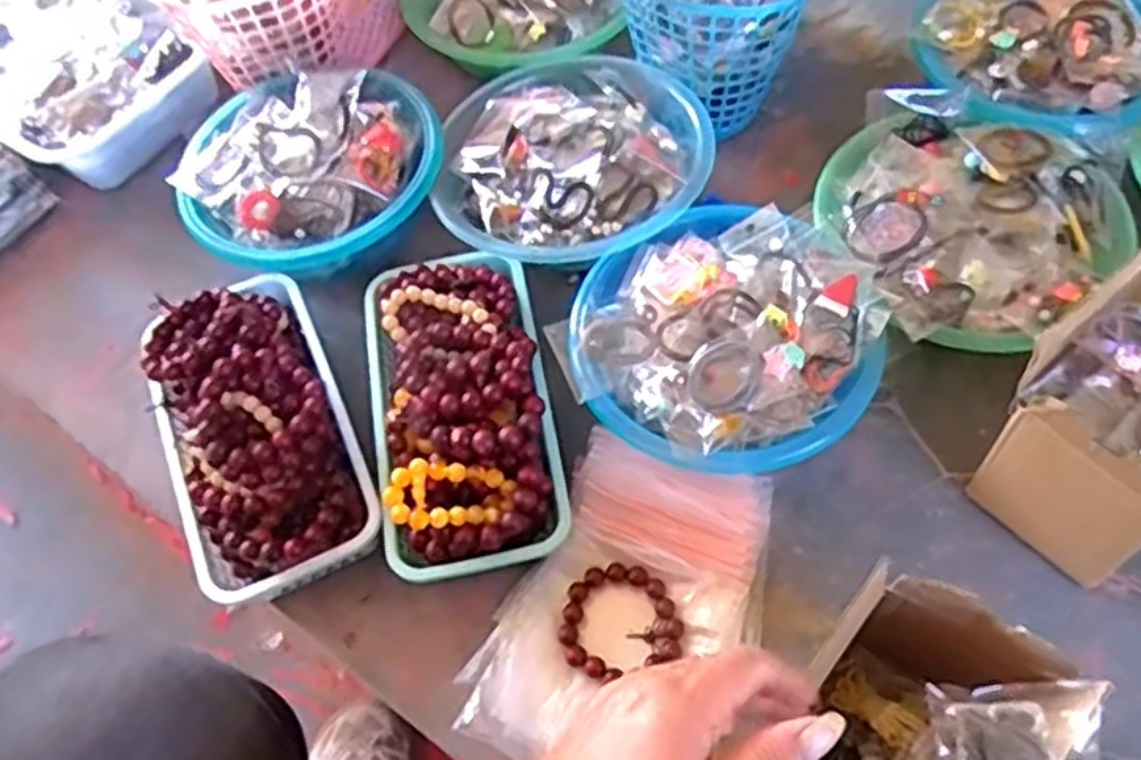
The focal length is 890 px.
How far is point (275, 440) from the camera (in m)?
0.60
